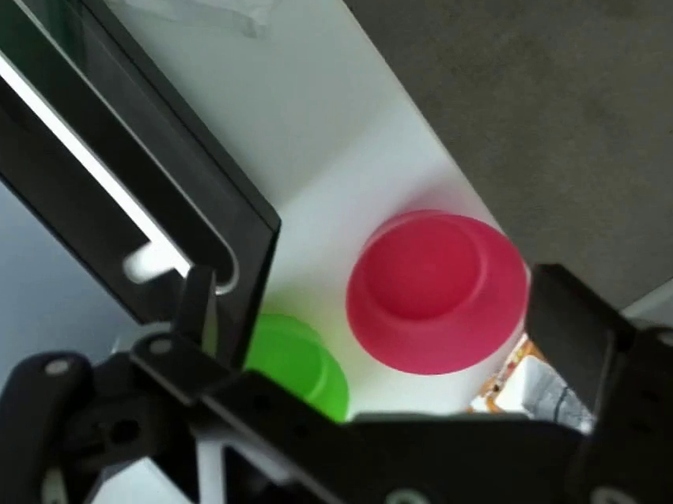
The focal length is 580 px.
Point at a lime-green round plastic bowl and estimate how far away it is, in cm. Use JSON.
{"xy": [306, 362], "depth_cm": 46.1}
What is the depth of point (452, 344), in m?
0.424
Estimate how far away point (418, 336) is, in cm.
43.1
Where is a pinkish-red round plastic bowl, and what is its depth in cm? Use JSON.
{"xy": [432, 291], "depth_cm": 43.0}
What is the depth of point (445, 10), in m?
1.048
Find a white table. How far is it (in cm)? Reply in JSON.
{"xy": [323, 126], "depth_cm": 39.3}
